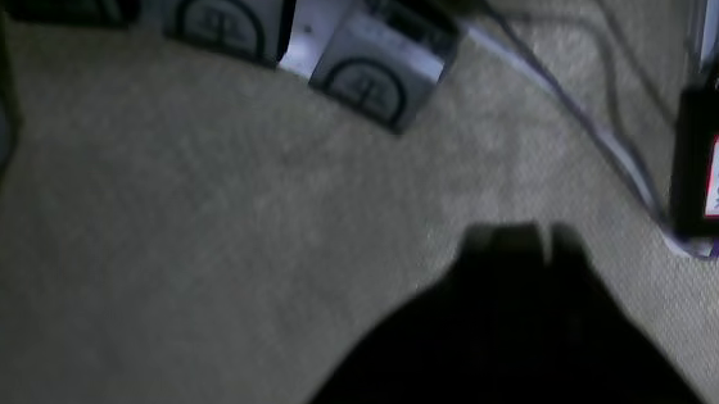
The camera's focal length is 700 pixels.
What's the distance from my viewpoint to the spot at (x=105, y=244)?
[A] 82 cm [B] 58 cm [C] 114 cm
A
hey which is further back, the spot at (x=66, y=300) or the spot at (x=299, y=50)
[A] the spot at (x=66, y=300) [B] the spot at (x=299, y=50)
A
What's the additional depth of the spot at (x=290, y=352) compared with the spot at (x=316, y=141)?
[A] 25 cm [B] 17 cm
B
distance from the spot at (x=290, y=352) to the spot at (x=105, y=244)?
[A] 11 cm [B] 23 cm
B
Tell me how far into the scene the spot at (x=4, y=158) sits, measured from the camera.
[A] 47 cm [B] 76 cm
B
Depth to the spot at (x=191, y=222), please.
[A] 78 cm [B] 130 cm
A
